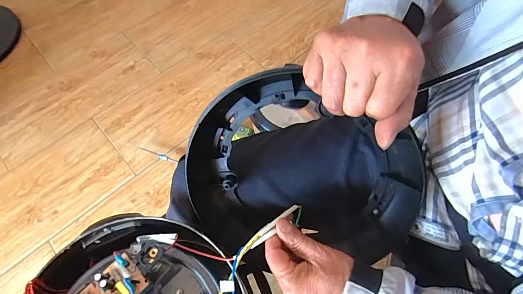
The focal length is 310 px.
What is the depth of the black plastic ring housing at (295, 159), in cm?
38.7
